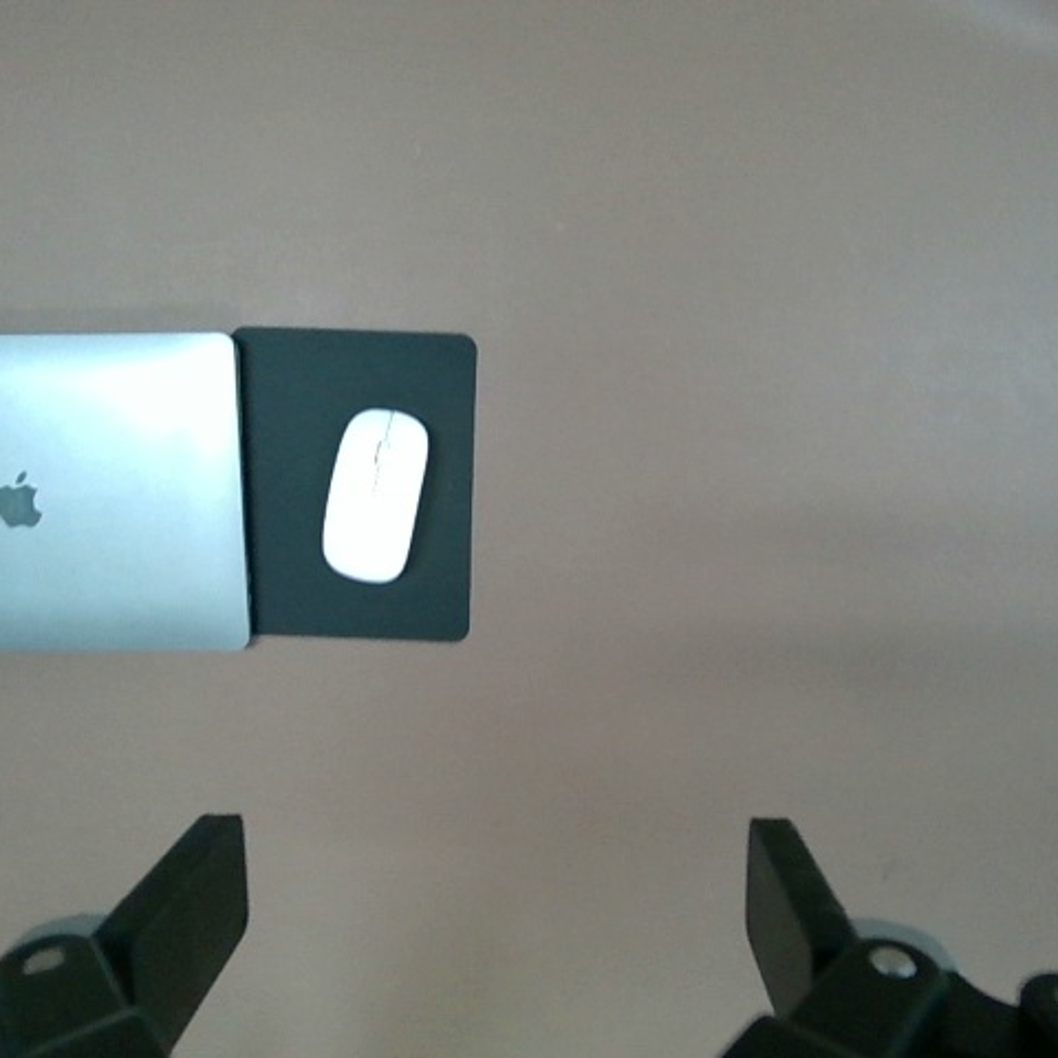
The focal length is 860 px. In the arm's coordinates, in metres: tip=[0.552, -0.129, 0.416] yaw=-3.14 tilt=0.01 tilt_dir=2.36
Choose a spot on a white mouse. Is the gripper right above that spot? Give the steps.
White mouse: pixel (378, 474)
Going straight down, the gripper lands at: (530, 571)
Offset right in the picture ≈ -0.098 m
Offset up in the picture ≈ 0.067 m
Picture right, in the arm's axes = (cos(yaw), sin(yaw)) = (cos(-3.14), sin(-3.14)) = (-1.000, -0.002)
Picture up, in the arm's axes = (-sin(yaw), cos(yaw)) = (0.002, -1.000)
Move = offset right × picture right + offset up × picture up = -0.098 × (-1.000, -0.002) + 0.067 × (0.002, -1.000) = (0.098, -0.067) m
Goal = tip + move = (0.552, -0.129) + (0.098, -0.067) = (0.650, -0.196) m
Distance to move = √(0.098² + (-0.067)²) = 0.119 m
Lined up (within 0.02 m)? 0.119 ≥ 0.02, so no
